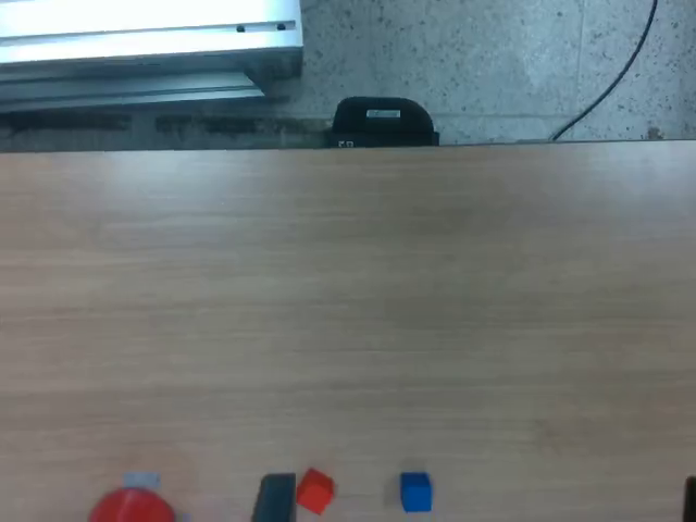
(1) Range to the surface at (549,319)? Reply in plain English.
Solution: The surface at (549,319) sits about 61.3 centimeters away.
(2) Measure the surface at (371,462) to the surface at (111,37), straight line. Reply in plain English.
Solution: Looks like 42.7 centimeters.
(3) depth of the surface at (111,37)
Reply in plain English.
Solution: Somewhere near 48.7 centimeters.
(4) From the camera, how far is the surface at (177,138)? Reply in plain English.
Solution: Roughly 127.0 centimeters.
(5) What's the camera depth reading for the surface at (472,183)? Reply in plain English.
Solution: That's 58.3 centimeters.
